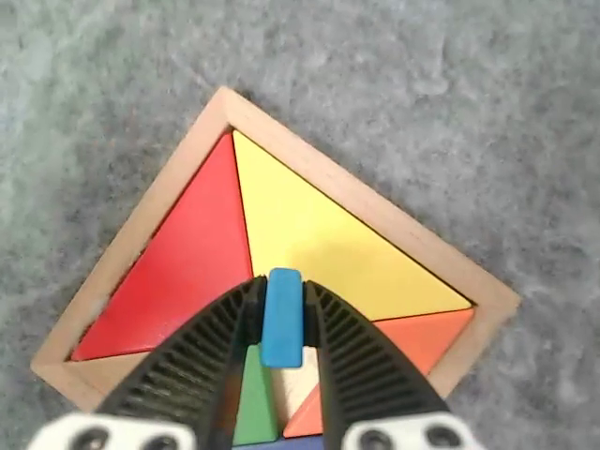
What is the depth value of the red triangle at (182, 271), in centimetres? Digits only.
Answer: 14.5
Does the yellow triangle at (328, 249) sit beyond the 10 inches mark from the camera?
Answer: No.
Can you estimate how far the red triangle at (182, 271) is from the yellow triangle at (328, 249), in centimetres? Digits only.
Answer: 5.1
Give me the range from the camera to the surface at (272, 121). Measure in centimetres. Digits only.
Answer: 14.2
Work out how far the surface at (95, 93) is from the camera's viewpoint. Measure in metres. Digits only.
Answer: 0.160
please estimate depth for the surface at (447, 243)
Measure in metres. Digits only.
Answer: 0.143
